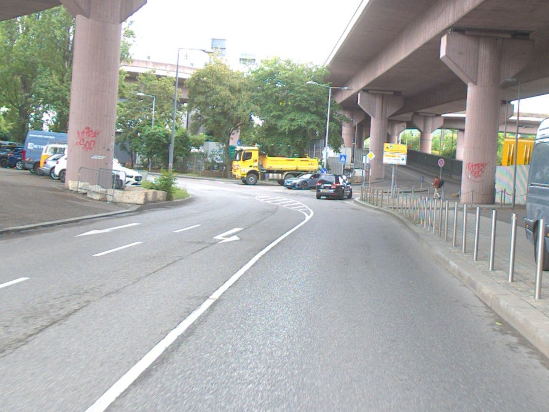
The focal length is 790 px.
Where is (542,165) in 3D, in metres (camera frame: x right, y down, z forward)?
(4.74, -0.67, 13.66)

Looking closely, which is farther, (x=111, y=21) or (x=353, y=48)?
(x=353, y=48)

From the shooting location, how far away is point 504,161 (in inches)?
2266

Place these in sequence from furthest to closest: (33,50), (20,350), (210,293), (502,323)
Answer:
(33,50) > (210,293) > (502,323) > (20,350)

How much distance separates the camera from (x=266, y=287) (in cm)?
1065

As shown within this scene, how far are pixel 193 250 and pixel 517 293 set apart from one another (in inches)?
307

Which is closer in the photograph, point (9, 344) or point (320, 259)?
point (9, 344)

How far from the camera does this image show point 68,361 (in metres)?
6.34

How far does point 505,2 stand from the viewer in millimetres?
37874

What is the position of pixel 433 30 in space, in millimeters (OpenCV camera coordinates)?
(10331, -10830, 50175)

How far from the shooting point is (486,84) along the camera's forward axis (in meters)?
45.8

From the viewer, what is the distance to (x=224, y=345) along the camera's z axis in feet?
23.5

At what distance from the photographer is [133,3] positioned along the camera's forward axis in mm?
35372

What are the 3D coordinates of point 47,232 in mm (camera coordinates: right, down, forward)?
(-5322, 582, 18830)

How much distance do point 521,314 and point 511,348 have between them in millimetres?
1210

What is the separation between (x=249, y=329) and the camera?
7726 millimetres

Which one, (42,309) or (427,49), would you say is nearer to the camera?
(42,309)

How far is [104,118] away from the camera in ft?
114

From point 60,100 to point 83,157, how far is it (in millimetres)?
33639

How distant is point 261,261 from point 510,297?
5.79m

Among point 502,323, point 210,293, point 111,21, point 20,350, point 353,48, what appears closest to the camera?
point 20,350

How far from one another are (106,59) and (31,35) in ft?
122

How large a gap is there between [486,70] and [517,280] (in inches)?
1477
